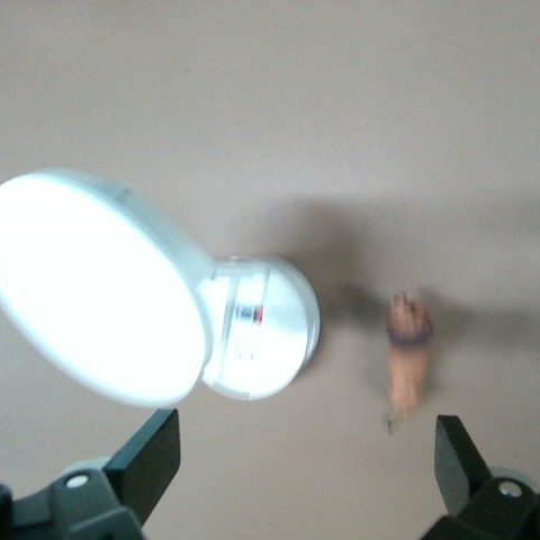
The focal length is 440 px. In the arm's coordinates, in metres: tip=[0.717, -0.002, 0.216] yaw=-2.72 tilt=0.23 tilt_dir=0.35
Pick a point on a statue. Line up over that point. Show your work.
Statue: pixel (407, 354)
Spot straight below the gripper: (382, 329)
Offset right in the picture ≈ 0.026 m
Offset up in the picture ≈ -0.005 m
Picture right, in the arm's axes = (cos(yaw), sin(yaw)) = (cos(-2.72), sin(-2.72)) = (-0.912, -0.409)
Picture up, in the arm's axes = (-sin(yaw), cos(yaw)) = (0.409, -0.912)
Move = offset right * picture right + offset up * picture up = 0.026 * (-0.912, -0.409) + (-0.005) * (0.409, -0.912) = (-0.026, -0.006) m
New position = tip + move = (0.717, -0.002) + (-0.026, -0.006) = (0.691, -0.008) m
Distance to move = sqrt((-0.026)^2 + (-0.006)^2) = 0.027 m
Lined up before the move (within 0.02 m)? 0.027 >= 0.02, so no
